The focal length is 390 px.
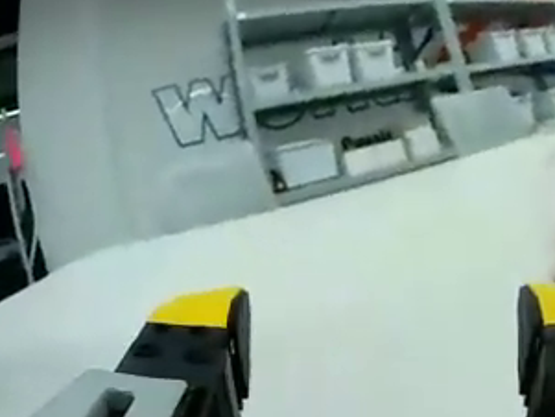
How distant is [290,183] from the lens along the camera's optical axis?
2.622m

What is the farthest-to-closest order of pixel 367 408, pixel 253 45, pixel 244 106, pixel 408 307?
pixel 253 45
pixel 244 106
pixel 408 307
pixel 367 408

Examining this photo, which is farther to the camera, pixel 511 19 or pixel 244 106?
pixel 511 19

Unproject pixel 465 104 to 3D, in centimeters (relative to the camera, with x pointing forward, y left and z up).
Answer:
(140.5, -75.7, 41.2)

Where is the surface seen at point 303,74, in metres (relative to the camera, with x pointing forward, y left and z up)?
(2.464, -0.154, 0.874)

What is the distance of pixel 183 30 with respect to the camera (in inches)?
113.28

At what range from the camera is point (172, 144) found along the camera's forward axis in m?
2.893

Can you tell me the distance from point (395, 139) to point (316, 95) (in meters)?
0.961

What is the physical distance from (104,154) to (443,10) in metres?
2.733

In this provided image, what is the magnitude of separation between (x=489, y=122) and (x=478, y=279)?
4.585 ft

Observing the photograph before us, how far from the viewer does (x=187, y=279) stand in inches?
21.43

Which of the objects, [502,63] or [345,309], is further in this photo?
[502,63]

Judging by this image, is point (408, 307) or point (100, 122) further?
point (100, 122)

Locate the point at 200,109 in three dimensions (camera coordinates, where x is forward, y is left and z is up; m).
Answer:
(2.931, 0.620, 0.728)

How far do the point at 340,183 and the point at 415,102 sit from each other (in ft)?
3.977

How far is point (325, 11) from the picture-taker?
8.046 feet

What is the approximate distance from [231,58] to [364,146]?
1.276 meters

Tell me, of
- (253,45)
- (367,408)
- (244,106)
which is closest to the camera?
(367,408)

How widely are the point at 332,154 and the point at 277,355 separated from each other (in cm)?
245.5

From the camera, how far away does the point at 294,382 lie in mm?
220

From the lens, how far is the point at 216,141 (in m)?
2.966

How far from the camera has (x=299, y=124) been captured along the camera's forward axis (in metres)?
2.980

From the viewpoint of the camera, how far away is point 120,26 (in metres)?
2.773
